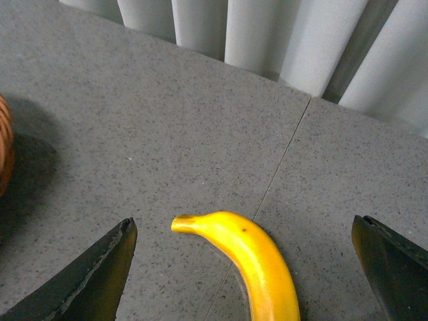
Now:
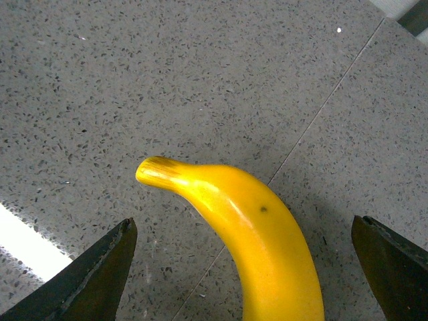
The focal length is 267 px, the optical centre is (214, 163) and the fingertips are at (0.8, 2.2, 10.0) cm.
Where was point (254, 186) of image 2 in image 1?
[238, 218]
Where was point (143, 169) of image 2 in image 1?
[174, 223]
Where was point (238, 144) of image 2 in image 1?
[229, 198]
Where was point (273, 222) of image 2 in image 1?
[251, 236]
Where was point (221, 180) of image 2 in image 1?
[218, 219]
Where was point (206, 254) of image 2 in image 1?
[221, 270]
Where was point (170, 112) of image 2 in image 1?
[185, 188]
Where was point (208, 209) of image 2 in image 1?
[214, 237]
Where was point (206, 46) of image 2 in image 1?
[199, 145]
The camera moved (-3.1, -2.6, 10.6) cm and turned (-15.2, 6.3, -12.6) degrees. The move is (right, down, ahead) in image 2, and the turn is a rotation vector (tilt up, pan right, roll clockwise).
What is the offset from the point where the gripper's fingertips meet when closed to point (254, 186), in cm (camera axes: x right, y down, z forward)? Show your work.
Same point in image 1: (238, 218)
Lens distortion: small
Corrected for the turn = (238, 218) rotated by (15.2, -6.3, 12.6) degrees = (204, 147)
Shift in x = 204 - 254 = -50 px
Pixels from centre = 204 - 214 = -10 px
Depth = (focal length · move right - pixels from centre · move ahead) / shift = (267 · (-3.1) - (-10) · 10.6) / (-50) = (-827.7 - (-106)) / (-50) = -721.7 / (-50) = 14.4 cm
Right of the camera = (x - centre x) · depth / focal length = (254 - 214) · 14.4 / 267 = 2.2 cm
Down from the camera = (y - centre y) · depth / focal length = (186 - 163) · 14.4 / 267 = 1.2 cm
Offset = (right, down, depth) - fingertips = (2.2, 1.2, 14.4) - (0.8, 2.2, 10.0) = (1.4, -1.0, 4.4) cm
Would the fingertips close on that exact spot? no
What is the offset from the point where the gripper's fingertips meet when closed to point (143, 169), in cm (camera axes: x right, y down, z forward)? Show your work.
Same point in image 1: (174, 223)
Lens distortion: small
Corrected for the turn = (174, 223) rotated by (15.2, -6.3, 12.6) degrees = (140, 139)
Shift in y = 139 - 169 = -30 px
Pixels from centre = 139 - 163 = -24 px
Depth = (focal length · move down - pixels from centre · move ahead) / shift = (267 · (-2.6) - (-24) · 10.6) / (-30) = (-694.2 - (-254.4)) / (-30) = -439.8 / (-30) = 14.7 cm
Right of the camera = (x - centre x) · depth / focal length = (143 - 214) · 14.7 / 267 = -3.9 cm
Down from the camera = (y - centre y) · depth / focal length = (169 - 163) · 14.7 / 267 = 0.3 cm
Offset = (right, down, depth) - fingertips = (-3.9, 0.3, 14.7) - (0.8, 2.2, 10.0) = (-4.7, -1.9, 4.7) cm
Would the fingertips close on that exact spot? no
